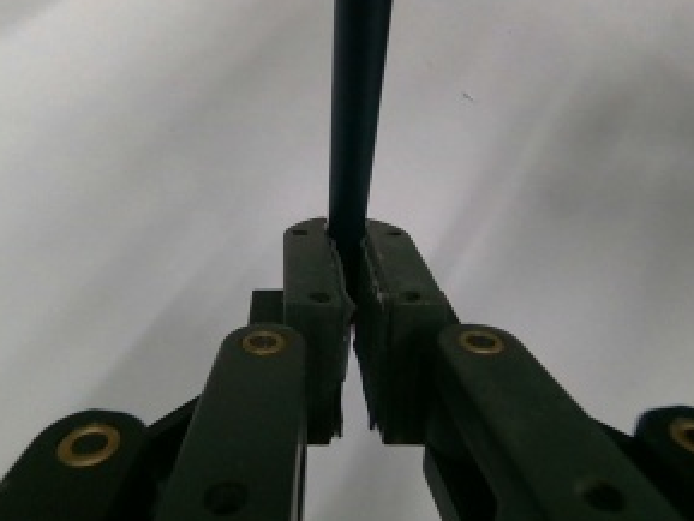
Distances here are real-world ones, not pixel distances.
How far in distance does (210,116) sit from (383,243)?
3.58 inches

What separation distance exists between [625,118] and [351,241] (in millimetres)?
167

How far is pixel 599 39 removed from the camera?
23.4 cm

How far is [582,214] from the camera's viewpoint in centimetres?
19.4

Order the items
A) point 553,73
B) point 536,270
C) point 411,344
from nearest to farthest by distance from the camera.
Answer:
point 411,344 → point 536,270 → point 553,73

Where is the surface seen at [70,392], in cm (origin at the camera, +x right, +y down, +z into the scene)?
(-6.9, 3.3, 12.4)

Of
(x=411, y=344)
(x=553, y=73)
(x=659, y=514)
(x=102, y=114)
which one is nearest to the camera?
(x=659, y=514)

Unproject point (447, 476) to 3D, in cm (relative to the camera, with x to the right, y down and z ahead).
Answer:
(1.4, 3.1, 7.6)

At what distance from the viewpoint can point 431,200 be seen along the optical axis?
0.177m

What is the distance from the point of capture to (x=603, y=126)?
0.703ft

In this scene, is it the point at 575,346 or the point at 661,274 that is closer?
the point at 575,346

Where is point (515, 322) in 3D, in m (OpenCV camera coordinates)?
(0.053, 0.020, 0.168)

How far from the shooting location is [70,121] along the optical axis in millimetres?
150

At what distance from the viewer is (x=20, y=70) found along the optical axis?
5.96 inches

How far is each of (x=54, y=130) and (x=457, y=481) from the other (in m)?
0.144

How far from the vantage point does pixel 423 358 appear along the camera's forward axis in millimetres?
83

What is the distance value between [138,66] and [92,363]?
97mm

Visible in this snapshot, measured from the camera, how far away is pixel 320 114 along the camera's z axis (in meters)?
0.177

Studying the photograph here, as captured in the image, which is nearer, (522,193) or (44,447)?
(44,447)

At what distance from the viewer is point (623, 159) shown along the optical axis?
21.1cm

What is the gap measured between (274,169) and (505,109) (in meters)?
0.096
